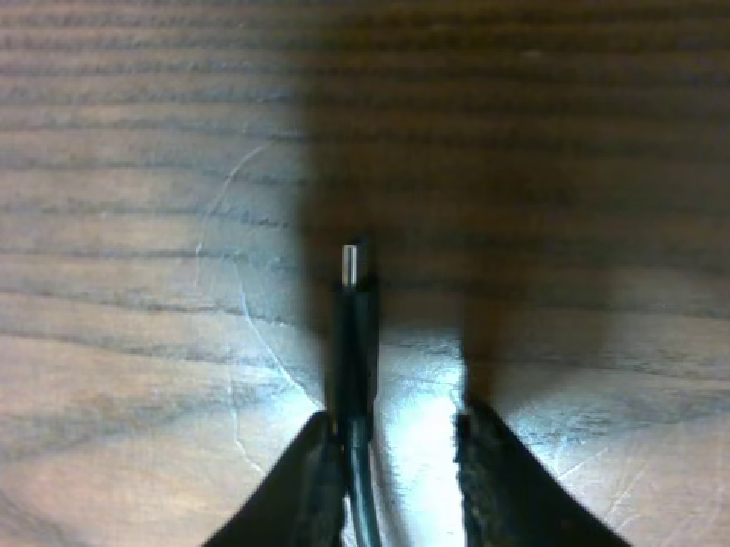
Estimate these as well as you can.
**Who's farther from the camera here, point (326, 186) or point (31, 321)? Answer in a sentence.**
Between point (326, 186) and point (31, 321), the object deeper in the scene is point (31, 321).

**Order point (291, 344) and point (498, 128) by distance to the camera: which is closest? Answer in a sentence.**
Of point (291, 344) and point (498, 128), the lower depth value goes to point (498, 128).

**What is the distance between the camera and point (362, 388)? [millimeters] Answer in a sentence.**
The camera is separated from point (362, 388) by 93 millimeters.

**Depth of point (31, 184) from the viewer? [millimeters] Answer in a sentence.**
The depth of point (31, 184) is 88 millimeters.

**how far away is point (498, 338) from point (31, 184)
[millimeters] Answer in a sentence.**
A straight line from point (31, 184) to point (498, 338) would be 86 millimeters long.

